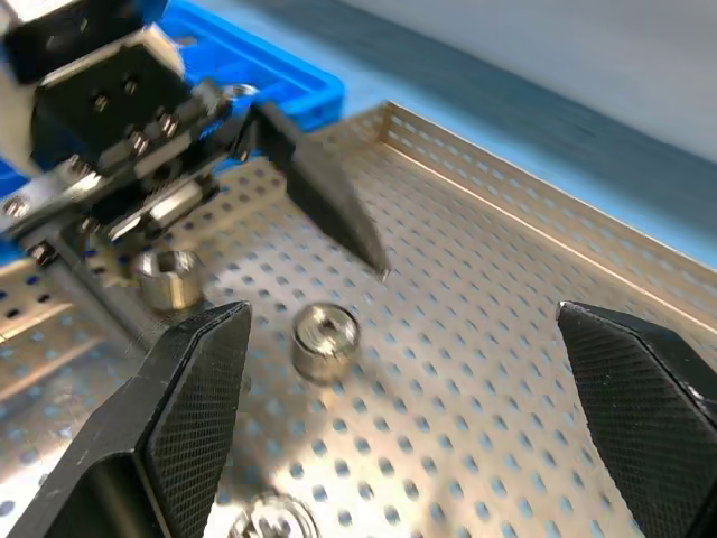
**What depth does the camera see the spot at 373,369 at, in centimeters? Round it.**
25 centimeters

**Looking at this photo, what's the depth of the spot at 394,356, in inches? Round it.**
10 inches

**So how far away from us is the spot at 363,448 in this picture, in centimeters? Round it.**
22 centimeters

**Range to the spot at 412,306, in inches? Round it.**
11 inches

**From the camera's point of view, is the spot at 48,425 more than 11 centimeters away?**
yes

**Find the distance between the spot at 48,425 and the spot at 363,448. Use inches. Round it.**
6 inches

